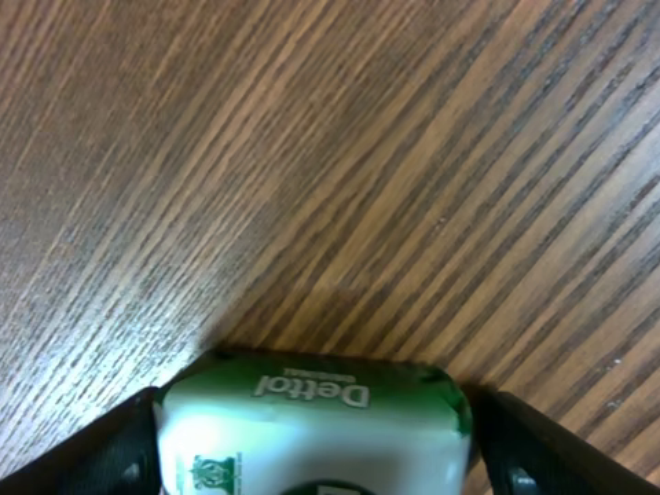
For this image, determine the depth of the point at x=649, y=432.
Answer:
Close to 9.2 centimetres.
I'd like the distance from the camera to the point at x=216, y=245.
Answer:
Its depth is about 9.9 centimetres.
The point at x=642, y=151 — depth?
Answer:
That's 8.2 centimetres.
what is distance of the point at x=495, y=99 to the camera
Answer:
About 8.4 centimetres from the camera.
How far does the point at x=642, y=444 lie from the point of view of this shot?
Answer:
The point at x=642, y=444 sits about 9.3 centimetres away.
distance from camera to the point at x=508, y=124?
Answer:
The point at x=508, y=124 sits about 8.4 centimetres away.
